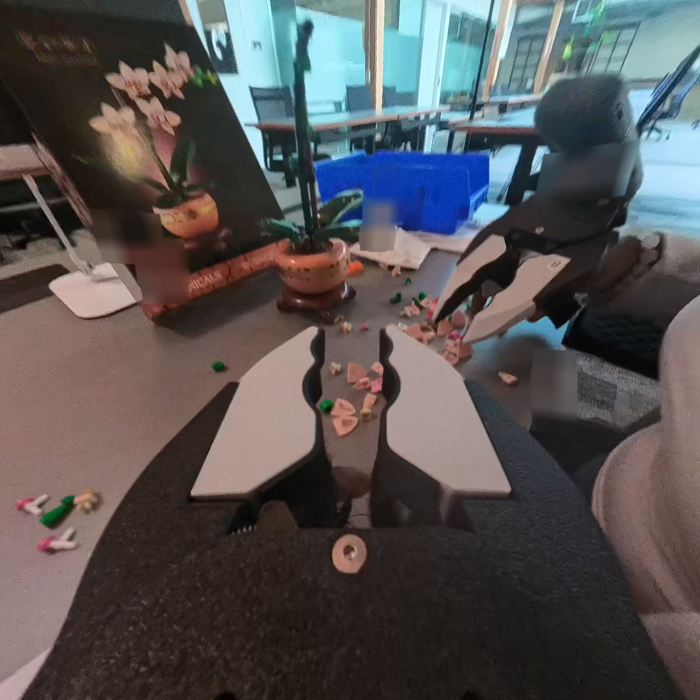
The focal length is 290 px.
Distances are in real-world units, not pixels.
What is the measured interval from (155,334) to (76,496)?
17.7 cm

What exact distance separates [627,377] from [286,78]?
5.83m

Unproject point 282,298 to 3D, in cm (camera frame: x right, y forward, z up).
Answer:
(-7.9, 34.1, 6.0)

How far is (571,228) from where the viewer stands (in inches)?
8.56

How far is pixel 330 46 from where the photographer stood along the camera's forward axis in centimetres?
443.0

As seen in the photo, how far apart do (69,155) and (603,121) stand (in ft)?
1.30

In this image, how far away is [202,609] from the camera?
0.04m

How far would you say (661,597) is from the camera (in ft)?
0.48

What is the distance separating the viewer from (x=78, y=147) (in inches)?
10.05

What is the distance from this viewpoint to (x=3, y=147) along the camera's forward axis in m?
0.27

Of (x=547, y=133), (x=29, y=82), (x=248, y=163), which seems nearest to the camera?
(x=547, y=133)

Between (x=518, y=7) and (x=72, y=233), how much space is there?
22.451 ft

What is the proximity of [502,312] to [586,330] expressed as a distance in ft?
0.65

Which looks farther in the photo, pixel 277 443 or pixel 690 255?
pixel 690 255

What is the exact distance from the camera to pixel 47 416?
24.0 cm

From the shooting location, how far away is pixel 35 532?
0.568 ft

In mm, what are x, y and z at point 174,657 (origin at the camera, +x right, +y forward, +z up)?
(-24, 40, -41)

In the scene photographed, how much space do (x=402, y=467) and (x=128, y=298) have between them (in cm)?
43.4

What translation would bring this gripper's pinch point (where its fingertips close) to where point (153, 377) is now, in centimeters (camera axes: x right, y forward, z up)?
(-18.0, 12.5, -3.4)

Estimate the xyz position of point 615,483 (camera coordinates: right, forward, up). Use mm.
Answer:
(184, 203, -93)

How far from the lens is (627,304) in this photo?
27.4 centimetres

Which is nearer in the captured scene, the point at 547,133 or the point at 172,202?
the point at 547,133

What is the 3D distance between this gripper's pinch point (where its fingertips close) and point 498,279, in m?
0.18

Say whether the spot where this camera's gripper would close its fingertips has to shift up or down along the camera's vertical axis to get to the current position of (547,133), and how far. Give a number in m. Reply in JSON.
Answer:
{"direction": "up", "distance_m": 0.135}

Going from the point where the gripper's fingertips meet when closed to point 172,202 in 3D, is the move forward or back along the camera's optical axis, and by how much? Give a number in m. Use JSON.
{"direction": "forward", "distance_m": 0.156}

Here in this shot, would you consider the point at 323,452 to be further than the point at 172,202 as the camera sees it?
No

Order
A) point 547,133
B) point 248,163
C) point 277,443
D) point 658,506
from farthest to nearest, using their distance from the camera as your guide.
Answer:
point 248,163, point 547,133, point 658,506, point 277,443
